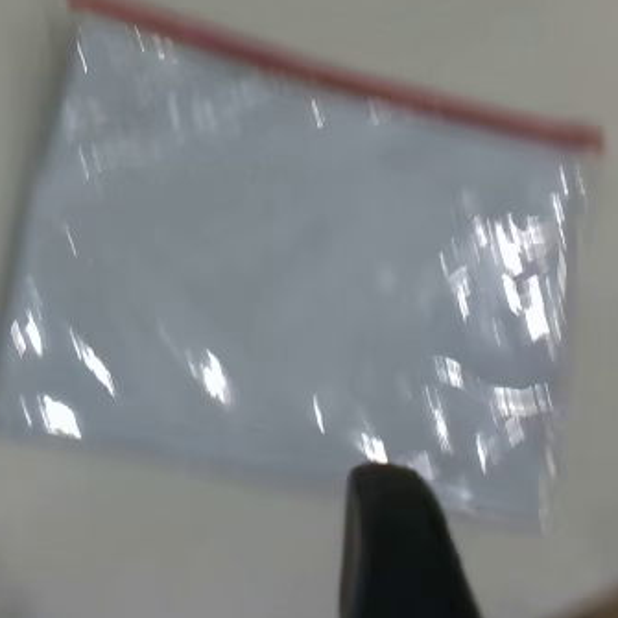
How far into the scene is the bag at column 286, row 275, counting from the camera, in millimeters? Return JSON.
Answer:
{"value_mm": 608}
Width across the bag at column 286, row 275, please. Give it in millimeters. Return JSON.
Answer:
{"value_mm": 318}
